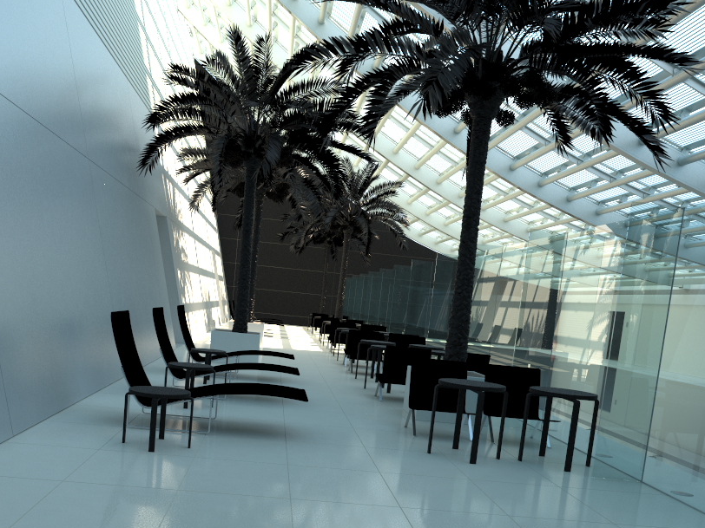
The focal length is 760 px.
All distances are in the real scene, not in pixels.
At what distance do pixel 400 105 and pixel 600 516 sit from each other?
1790cm

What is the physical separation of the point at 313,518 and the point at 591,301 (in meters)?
5.42

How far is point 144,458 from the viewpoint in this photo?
20.2 ft

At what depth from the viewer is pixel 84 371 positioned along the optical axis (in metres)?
9.20

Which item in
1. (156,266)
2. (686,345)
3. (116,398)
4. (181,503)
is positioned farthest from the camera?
(156,266)

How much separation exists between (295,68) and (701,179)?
33.9ft

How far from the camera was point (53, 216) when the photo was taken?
9045 millimetres

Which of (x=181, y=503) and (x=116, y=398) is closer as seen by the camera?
(x=181, y=503)

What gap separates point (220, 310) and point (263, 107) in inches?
833

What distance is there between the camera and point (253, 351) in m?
13.3

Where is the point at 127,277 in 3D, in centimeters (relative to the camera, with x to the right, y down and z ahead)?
(-387, 24, 1301)

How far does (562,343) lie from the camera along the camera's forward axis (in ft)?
32.3

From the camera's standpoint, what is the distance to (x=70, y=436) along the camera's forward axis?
6710 mm

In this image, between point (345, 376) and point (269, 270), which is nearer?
point (345, 376)

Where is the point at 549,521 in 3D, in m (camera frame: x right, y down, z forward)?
(1.47, 1.90, 5.44)

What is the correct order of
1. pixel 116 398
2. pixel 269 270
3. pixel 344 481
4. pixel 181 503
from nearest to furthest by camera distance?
pixel 181 503 → pixel 344 481 → pixel 116 398 → pixel 269 270

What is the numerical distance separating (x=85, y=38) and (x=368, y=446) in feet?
28.5

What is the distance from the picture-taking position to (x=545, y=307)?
33.4 feet

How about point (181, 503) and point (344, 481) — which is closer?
point (181, 503)

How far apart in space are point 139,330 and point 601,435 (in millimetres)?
8684

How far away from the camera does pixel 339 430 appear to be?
8.54 m

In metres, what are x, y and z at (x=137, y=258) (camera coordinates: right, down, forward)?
(-4.05, -0.10, 14.36)

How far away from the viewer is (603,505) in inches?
242
